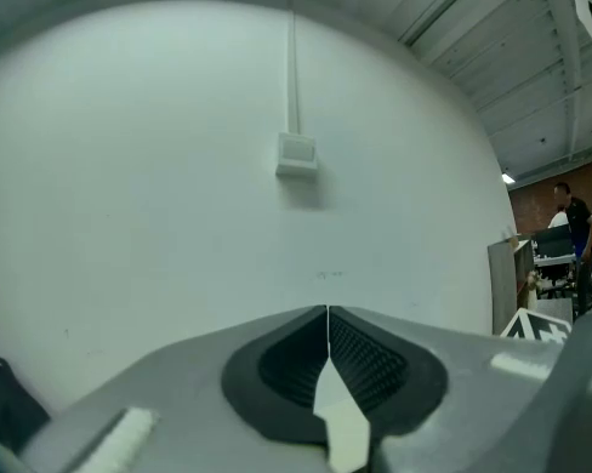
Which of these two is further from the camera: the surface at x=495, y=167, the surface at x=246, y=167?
The surface at x=495, y=167.
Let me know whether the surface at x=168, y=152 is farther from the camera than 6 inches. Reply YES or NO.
YES.
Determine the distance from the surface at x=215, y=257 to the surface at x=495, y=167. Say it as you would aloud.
Seventy-eight inches.
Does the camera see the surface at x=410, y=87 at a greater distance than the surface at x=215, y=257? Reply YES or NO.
YES.
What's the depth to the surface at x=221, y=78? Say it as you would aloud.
Fourteen inches.
